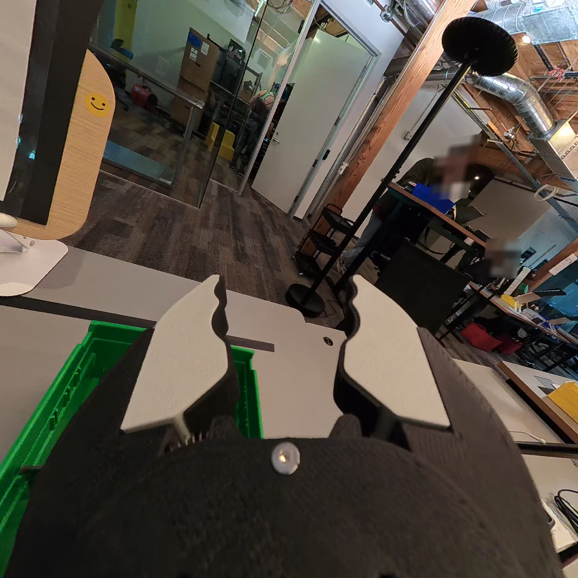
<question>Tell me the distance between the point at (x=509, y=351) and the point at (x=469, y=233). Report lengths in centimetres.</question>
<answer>328.5 centimetres</answer>
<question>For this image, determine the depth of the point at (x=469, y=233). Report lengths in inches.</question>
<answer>79.8 inches</answer>
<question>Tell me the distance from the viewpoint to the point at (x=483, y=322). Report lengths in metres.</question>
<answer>3.826 metres</answer>
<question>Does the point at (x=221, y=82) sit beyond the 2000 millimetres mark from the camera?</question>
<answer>yes</answer>
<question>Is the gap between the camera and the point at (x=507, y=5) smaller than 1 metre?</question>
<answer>no</answer>
